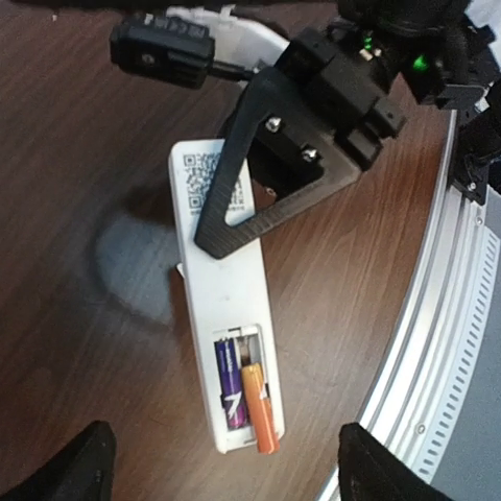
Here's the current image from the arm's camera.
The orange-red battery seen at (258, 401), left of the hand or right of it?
right

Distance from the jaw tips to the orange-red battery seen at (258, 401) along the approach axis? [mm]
50

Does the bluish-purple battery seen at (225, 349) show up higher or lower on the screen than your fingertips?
higher

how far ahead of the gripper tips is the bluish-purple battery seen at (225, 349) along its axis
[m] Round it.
0.06

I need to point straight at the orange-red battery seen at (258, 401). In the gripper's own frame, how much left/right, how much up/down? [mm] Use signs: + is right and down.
[15, 35]

